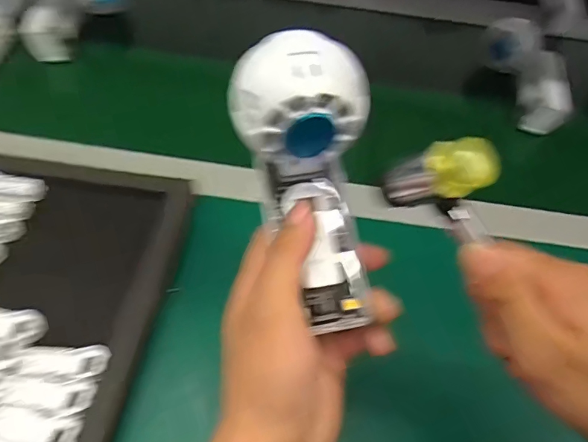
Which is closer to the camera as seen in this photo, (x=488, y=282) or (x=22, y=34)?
(x=488, y=282)

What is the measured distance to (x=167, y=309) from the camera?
14.04 inches

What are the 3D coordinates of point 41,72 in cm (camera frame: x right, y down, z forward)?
(-28.0, -16.4, 52.8)

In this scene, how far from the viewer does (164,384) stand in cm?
33.6

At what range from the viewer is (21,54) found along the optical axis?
52.0 centimetres

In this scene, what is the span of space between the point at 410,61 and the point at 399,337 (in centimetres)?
49.7

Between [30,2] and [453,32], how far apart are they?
54.4 cm

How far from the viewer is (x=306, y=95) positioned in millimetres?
209

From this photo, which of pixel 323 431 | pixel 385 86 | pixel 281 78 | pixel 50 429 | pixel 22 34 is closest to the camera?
pixel 281 78

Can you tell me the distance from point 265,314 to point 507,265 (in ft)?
0.383

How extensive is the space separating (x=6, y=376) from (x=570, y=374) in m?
0.327

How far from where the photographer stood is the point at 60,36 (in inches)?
20.65

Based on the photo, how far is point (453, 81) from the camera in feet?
2.282

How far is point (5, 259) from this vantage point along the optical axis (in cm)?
37.0

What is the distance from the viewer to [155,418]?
32.5 cm

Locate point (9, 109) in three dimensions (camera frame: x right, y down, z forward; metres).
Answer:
(-0.323, -0.126, 0.541)

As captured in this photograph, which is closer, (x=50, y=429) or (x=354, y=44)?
(x=50, y=429)

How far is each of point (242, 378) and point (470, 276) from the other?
0.120m

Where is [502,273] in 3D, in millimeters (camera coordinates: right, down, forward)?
(97, 25, 221)

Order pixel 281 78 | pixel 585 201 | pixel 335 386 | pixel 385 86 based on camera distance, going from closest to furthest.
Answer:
1. pixel 281 78
2. pixel 335 386
3. pixel 385 86
4. pixel 585 201

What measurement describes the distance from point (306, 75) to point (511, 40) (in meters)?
0.459

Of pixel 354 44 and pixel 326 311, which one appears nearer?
pixel 326 311

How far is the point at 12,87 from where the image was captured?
20.96 inches
